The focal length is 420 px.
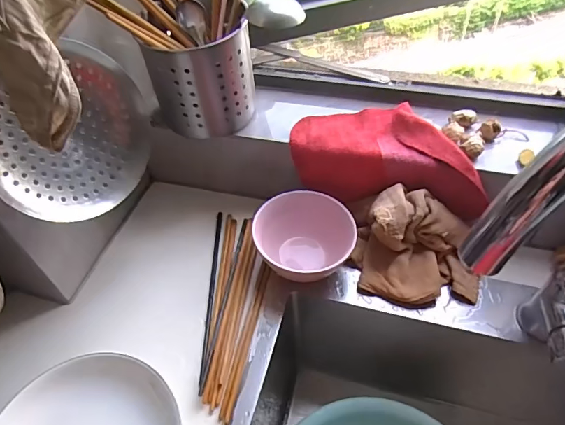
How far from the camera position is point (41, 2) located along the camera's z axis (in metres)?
0.287

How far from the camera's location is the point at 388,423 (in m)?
0.528

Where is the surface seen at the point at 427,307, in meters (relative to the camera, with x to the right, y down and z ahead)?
(0.168, 0.109, 0.495)

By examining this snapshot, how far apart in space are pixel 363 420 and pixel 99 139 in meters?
0.453

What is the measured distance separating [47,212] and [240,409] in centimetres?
26.8

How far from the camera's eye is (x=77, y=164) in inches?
16.50

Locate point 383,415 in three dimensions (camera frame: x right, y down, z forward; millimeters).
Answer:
(126, 253, 531)

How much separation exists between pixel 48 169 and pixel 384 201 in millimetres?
354

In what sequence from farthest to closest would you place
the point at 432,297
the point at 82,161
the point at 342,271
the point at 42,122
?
the point at 342,271
the point at 432,297
the point at 82,161
the point at 42,122

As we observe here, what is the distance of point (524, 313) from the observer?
0.466 meters

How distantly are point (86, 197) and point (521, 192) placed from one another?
0.380m

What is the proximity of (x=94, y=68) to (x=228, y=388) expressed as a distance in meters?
0.340

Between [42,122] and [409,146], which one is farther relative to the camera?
[409,146]

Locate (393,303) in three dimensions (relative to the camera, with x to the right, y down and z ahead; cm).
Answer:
(12.7, 10.4, 48.9)

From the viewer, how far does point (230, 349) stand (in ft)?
1.487

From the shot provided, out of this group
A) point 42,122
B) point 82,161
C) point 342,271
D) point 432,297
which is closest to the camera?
point 42,122

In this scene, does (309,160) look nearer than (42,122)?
No

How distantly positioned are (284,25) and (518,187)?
297mm

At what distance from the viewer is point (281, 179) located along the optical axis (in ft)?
2.106

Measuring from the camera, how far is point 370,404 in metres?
0.533

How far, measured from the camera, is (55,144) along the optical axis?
12.75 inches

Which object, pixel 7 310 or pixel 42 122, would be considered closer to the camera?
pixel 42 122

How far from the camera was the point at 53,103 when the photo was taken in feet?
1.004
